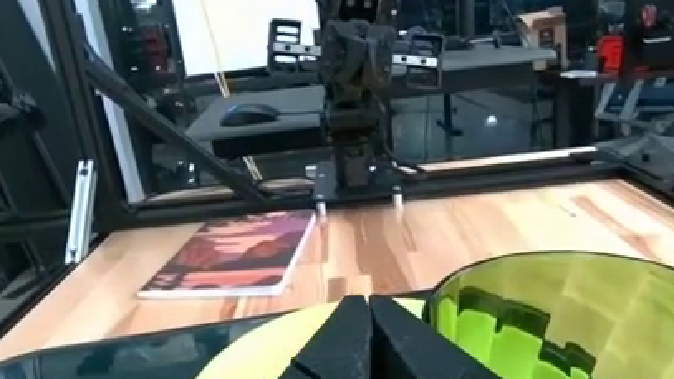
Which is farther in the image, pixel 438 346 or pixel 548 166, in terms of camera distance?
pixel 548 166

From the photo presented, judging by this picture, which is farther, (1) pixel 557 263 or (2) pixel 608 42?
(2) pixel 608 42

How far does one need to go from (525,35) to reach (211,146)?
2.296 m

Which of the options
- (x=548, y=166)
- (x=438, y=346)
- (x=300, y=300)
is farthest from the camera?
(x=548, y=166)

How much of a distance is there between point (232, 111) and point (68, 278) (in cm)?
61.3

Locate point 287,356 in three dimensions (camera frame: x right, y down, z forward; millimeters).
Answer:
(-38, 127, 401)

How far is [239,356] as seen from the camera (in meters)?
0.390

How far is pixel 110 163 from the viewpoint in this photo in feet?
2.481

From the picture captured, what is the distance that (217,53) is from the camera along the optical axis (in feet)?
11.276

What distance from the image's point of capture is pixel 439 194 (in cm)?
77.1

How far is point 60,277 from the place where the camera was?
623 mm

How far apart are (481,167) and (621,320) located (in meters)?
0.666

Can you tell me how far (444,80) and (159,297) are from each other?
0.808 m

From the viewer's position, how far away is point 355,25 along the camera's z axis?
568 mm

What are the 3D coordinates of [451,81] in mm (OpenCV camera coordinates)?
(240, -225, 1150)

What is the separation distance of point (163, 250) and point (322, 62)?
12.55 inches

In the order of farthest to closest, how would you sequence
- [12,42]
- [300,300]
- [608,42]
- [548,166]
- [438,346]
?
[12,42], [608,42], [548,166], [300,300], [438,346]

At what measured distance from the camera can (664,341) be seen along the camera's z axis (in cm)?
16.5

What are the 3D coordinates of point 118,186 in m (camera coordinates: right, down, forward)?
(-0.319, -0.005, 0.774)

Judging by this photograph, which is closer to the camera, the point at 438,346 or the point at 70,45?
the point at 438,346

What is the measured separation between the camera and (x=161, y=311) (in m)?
0.518

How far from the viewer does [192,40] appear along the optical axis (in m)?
3.430

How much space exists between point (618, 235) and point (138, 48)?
3.583 metres
